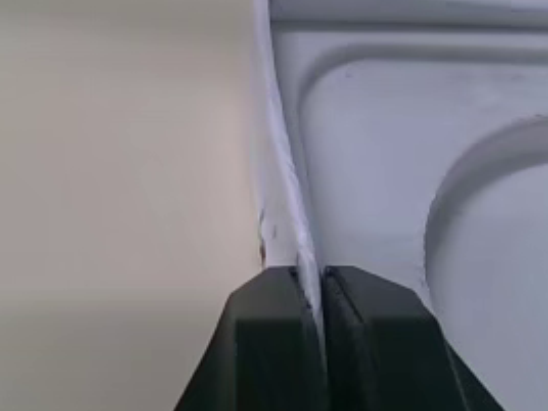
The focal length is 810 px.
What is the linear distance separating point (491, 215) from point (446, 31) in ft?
0.100

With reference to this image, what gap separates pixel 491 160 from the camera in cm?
12.4

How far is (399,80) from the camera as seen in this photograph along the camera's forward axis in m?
0.123

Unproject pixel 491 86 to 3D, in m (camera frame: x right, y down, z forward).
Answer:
(0.033, -0.018, 0.126)

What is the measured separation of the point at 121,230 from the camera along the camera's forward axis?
0.402 feet

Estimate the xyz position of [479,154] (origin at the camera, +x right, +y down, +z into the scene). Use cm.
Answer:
(3.0, -0.8, 12.2)

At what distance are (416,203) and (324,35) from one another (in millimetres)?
30

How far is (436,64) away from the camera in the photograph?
0.126 m

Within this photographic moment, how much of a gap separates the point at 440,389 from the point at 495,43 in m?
0.075

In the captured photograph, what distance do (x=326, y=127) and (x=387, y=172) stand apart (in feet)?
0.036

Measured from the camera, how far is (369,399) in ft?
0.223

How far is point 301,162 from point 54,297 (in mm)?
41

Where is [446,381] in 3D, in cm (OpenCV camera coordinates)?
(1.5, 1.5, 7.0)

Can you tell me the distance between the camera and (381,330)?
0.075 metres

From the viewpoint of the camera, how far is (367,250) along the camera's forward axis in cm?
10.7

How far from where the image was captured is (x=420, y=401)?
0.222 feet

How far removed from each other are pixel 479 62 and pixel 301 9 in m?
0.029

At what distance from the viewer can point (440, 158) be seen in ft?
0.385
